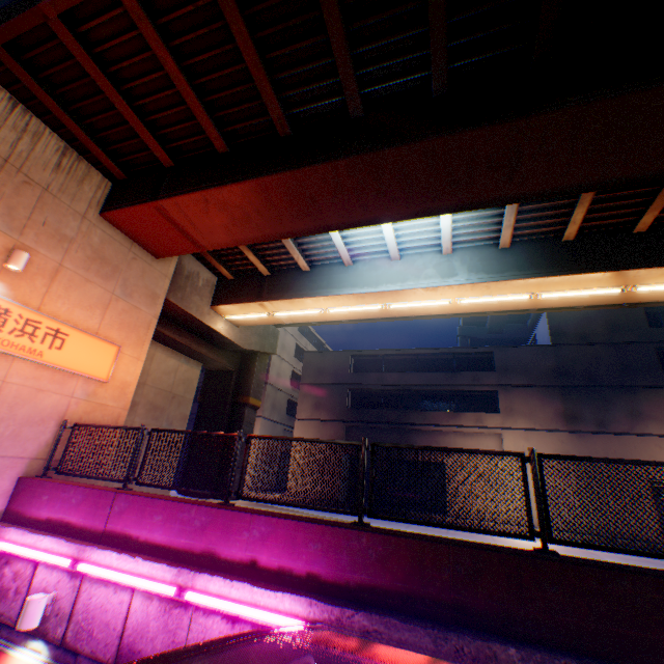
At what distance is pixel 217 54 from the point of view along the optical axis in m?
6.82

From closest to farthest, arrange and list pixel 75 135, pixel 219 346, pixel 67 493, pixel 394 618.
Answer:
1. pixel 394 618
2. pixel 67 493
3. pixel 75 135
4. pixel 219 346

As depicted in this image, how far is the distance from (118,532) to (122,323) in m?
5.94

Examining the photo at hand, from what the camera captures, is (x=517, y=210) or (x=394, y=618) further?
(x=517, y=210)

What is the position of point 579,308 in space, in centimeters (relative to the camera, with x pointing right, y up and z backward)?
(1073, 101, -1439)

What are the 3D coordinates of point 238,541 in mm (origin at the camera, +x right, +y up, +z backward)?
(-1491, -3321, -5273)

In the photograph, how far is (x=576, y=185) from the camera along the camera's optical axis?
699 centimetres

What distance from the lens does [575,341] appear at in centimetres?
2355

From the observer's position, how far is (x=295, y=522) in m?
5.11

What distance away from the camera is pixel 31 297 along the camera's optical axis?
25.3ft

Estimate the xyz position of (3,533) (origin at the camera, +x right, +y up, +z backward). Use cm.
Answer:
(-651, -400, -658)

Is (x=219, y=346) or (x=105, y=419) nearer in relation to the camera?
(x=105, y=419)

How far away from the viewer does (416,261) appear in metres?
11.7

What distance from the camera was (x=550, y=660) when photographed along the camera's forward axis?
353 centimetres

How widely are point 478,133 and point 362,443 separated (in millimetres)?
6024

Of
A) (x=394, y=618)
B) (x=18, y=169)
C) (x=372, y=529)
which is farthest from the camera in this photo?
(x=18, y=169)

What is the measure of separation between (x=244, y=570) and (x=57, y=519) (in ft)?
14.3

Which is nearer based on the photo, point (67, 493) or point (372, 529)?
point (372, 529)

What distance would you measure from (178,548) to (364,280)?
30.6ft

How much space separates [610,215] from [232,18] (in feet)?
35.5

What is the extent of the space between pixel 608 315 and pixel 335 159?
25659 millimetres

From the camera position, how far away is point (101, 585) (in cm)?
566

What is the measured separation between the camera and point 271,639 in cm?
268
